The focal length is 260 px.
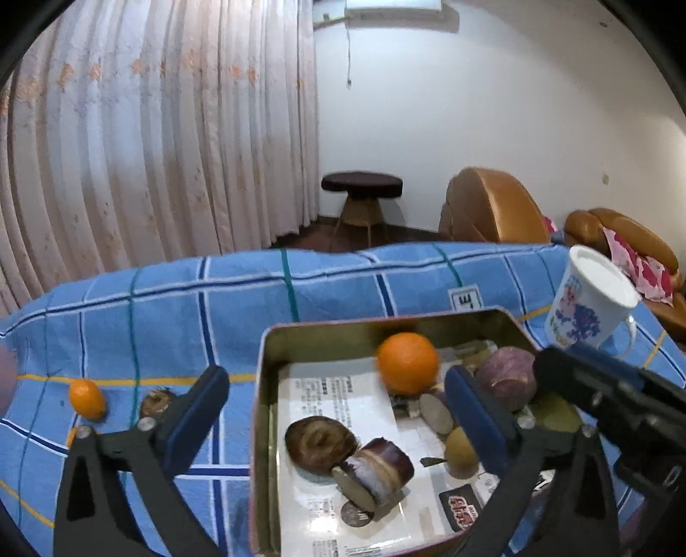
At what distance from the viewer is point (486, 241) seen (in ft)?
3.198

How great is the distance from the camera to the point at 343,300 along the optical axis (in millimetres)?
211

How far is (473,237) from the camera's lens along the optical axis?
3.809ft

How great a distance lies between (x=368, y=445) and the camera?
12.1 centimetres

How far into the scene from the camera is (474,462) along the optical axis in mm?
115

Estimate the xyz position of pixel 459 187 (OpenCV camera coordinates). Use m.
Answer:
(0.772, -0.655, 1.408)

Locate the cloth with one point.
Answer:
[171, 309]

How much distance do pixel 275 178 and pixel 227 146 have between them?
22.67 inches

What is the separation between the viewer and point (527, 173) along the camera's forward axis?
1.685 m

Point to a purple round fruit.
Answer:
(506, 378)

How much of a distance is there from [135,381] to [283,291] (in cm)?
15.9

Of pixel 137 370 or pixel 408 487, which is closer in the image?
pixel 408 487

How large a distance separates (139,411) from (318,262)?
0.643 feet

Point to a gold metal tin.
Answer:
[266, 385]

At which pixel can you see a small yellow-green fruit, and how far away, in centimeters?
(461, 449), 11.7 centimeters

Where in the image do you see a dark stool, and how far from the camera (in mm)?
(362, 188), 1683 mm

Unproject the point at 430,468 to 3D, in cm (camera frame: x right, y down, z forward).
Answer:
(6.0, 11.1, 13.1)

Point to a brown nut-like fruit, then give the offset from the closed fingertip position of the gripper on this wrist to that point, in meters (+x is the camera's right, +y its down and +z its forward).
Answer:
(154,402), offset (-0.128, 0.043, 0.012)

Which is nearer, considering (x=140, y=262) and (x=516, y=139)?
(x=140, y=262)

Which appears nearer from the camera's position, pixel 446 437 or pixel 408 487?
pixel 408 487

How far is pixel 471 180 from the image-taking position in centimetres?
114.7

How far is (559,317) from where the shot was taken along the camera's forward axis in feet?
0.640

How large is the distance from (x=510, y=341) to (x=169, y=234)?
1.256 m
